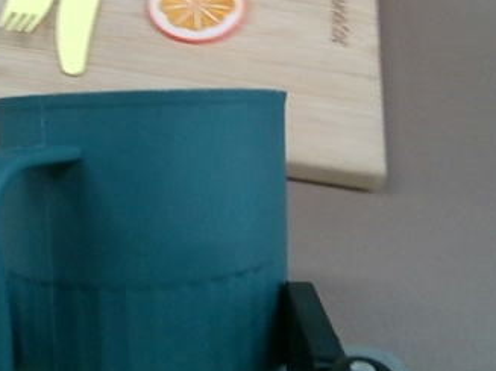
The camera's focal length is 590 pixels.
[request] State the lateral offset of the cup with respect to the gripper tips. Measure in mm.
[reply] left: 4
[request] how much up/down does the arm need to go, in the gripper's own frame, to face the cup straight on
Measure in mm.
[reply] up: 38
